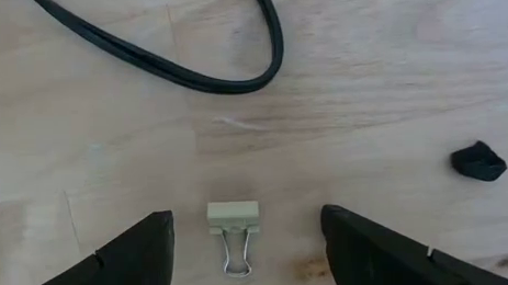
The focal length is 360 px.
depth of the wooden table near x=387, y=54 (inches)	4
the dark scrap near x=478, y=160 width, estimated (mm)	13
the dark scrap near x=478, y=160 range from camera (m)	0.10
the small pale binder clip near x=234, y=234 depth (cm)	11
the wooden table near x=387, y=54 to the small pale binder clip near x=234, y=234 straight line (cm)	7
